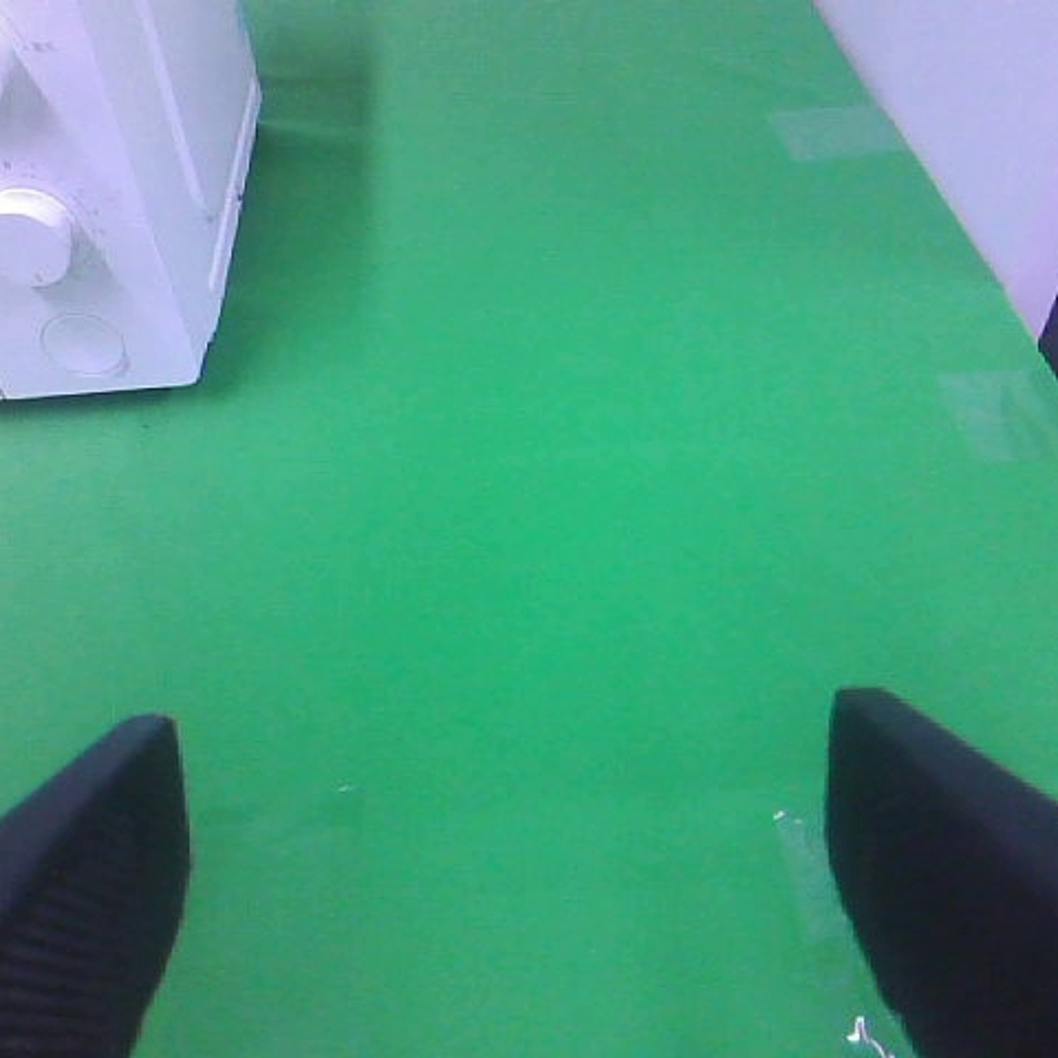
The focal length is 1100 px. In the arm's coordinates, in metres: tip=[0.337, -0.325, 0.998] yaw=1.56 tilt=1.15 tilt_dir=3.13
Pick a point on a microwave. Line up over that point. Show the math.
Microwave: at (7, 210)
Going straight down, the gripper lands: below the image
Gap right in the image ~ -0.186 m
Gap up in the image ~ 0.329 m
Image right, in the arm's axes = (cos(yaw), sin(yaw)) = (cos(1.56), sin(1.56)) = (0.011, 1.000)
Image up, in the arm's axes = (-sin(yaw), cos(yaw)) = (-1.000, 0.011)
Move = gap right * image right + gap up * image up = -0.186 * (0.011, 1.000) + 0.329 * (-1.000, 0.011) = (-0.331, -0.182) m
Goal = tip + move = (0.337, -0.325) + (-0.331, -0.182) = (0.006, -0.507) m
Distance to move = sqrt((-0.331)**2 + (-0.182)**2) = 0.378 m
Already lined up (within 0.02 m)? 0.378 >= 0.02, so no
